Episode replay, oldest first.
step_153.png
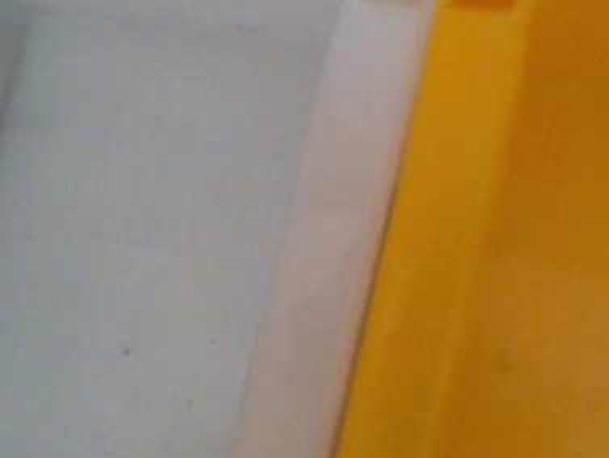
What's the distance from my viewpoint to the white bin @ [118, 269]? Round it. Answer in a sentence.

From the viewpoint of this photo, the white bin @ [118, 269] is 15 centimetres away.

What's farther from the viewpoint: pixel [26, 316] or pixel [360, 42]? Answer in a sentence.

For pixel [26, 316] versus pixel [360, 42], the deeper object is pixel [26, 316].

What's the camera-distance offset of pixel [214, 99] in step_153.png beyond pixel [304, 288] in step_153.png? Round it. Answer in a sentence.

Measured from the camera, pixel [214, 99] in step_153.png sits behind pixel [304, 288] in step_153.png by 9 centimetres.

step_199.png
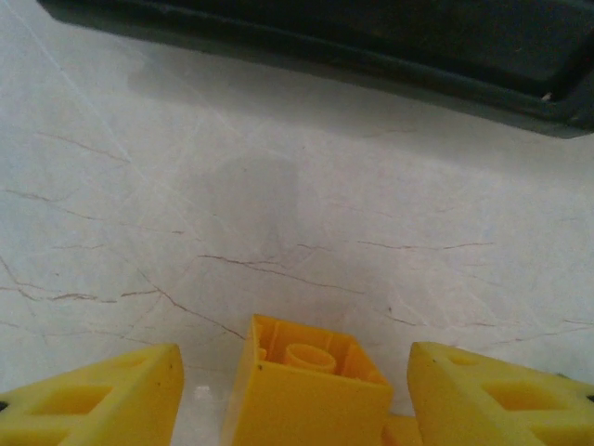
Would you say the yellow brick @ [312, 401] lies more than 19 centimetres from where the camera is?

no

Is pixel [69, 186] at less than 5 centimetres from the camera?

no

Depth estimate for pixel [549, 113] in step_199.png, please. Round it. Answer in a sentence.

Looking through the camera, pixel [549, 113] in step_199.png is about 8 centimetres away.

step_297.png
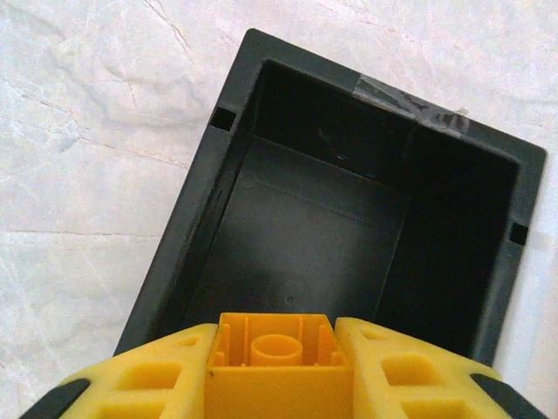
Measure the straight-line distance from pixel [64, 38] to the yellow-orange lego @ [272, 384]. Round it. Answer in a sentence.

The straight-line distance between pixel [64, 38] and the yellow-orange lego @ [272, 384] is 21 centimetres.

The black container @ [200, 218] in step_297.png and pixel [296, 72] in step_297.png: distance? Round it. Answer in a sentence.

In the real scene, the black container @ [200, 218] in step_297.png and pixel [296, 72] in step_297.png are separated by 6 centimetres, point to point.

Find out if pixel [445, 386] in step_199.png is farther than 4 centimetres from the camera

yes

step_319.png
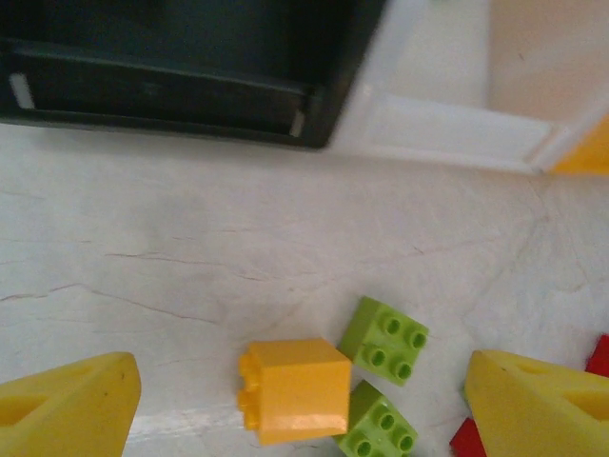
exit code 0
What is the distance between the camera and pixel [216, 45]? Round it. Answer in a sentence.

From the viewpoint of this photo, pixel [216, 45] is 16 centimetres away.

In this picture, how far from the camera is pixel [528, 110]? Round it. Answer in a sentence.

From the lens, pixel [528, 110] is about 19 centimetres away.

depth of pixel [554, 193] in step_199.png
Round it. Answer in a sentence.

The camera sees pixel [554, 193] in step_199.png at a depth of 12 centimetres.

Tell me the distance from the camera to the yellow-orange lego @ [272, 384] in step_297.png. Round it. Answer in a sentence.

The yellow-orange lego @ [272, 384] in step_297.png sits 7 centimetres from the camera.

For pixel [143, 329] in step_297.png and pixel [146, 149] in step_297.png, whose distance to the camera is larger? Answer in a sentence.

In terms of distance to the camera, between pixel [143, 329] in step_297.png and pixel [146, 149] in step_297.png the larger belongs to pixel [146, 149] in step_297.png.

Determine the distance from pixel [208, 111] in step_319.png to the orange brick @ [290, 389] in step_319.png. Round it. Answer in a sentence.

The direct distance between pixel [208, 111] in step_319.png and the orange brick @ [290, 389] in step_319.png works out to 11 centimetres.

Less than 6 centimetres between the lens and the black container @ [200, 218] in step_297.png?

no

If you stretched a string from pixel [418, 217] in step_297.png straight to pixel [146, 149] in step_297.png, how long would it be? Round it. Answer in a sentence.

In the real scene, pixel [418, 217] in step_297.png and pixel [146, 149] in step_297.png are separated by 15 centimetres, point to point.

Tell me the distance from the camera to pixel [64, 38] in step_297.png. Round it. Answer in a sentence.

The depth at pixel [64, 38] in step_297.png is 19 centimetres.

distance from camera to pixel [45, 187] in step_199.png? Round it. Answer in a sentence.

Pixel [45, 187] in step_199.png lies at roughly 10 centimetres from the camera.

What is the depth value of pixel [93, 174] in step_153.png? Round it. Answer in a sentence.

In camera coordinates, pixel [93, 174] in step_153.png has a depth of 16 centimetres.

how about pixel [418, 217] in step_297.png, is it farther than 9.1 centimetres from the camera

yes

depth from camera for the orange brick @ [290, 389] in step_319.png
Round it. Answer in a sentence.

The orange brick @ [290, 389] in step_319.png has a depth from the camera of 15 centimetres.

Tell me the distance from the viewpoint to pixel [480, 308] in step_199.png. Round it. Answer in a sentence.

The z-distance from the camera to pixel [480, 308] in step_199.png is 11 centimetres.

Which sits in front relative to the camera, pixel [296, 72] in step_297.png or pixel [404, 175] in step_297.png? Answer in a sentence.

Of pixel [296, 72] in step_297.png and pixel [404, 175] in step_297.png, the one in front from the camera's view is pixel [296, 72] in step_297.png.

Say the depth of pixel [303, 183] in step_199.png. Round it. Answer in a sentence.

The distance between the lens and pixel [303, 183] in step_199.png is 11 centimetres.

